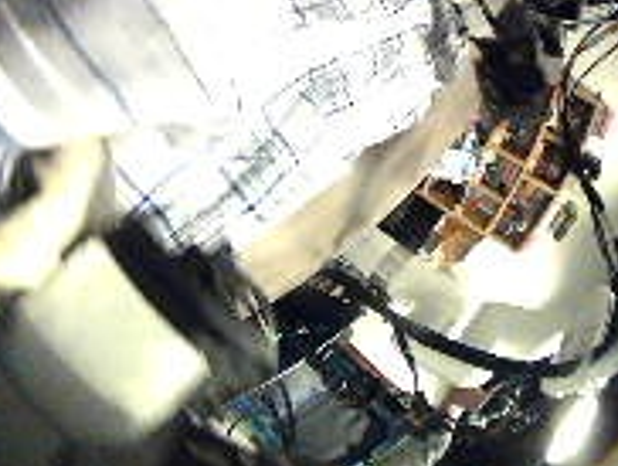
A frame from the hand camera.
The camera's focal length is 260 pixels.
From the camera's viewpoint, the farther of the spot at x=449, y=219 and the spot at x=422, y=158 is the spot at x=449, y=219.
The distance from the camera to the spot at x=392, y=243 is 22 in.
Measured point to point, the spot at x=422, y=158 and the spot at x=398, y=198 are 3 in apart.
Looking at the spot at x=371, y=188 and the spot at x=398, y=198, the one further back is the spot at x=398, y=198.
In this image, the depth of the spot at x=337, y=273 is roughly 25 in.
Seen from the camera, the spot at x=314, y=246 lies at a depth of 13 in.
